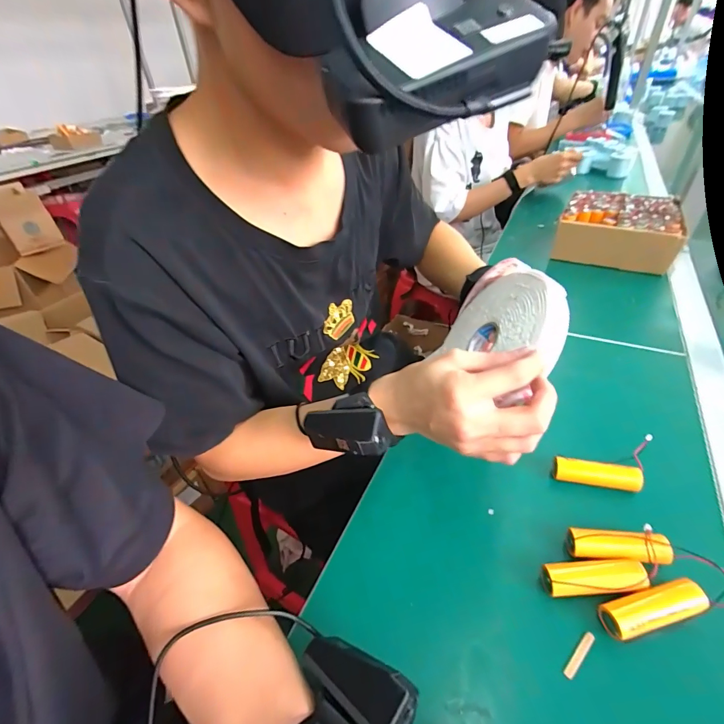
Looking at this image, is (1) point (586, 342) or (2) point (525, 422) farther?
(1) point (586, 342)

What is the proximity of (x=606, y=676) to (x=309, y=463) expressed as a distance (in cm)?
28.1

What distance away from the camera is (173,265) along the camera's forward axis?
294mm

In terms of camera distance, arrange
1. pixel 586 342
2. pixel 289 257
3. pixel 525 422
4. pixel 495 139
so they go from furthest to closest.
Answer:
pixel 495 139
pixel 586 342
pixel 289 257
pixel 525 422

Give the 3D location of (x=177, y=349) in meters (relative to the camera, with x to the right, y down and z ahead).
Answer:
(-0.160, -0.011, 0.324)

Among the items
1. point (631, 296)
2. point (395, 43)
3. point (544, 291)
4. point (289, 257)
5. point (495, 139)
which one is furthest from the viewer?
point (495, 139)

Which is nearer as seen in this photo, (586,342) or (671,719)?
(671,719)

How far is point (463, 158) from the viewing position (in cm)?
100.0

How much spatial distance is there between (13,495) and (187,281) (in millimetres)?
180

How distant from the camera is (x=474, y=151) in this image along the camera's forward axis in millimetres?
1005

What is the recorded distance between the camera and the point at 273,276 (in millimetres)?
350

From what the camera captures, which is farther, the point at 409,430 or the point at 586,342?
the point at 586,342

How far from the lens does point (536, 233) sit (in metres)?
0.865

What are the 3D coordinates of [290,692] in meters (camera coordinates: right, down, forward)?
(-0.043, 0.197, 0.223)

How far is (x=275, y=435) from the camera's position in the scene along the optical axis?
35.8 centimetres

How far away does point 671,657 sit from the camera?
0.279 metres

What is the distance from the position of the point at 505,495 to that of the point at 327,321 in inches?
10.23

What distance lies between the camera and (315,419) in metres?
0.303

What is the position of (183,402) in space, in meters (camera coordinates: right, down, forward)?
(-0.168, 0.038, 0.351)

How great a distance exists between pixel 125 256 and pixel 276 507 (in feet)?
1.199

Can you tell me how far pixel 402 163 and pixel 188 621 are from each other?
1.654 feet

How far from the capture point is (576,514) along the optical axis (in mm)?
343

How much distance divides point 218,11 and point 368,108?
12.7 cm
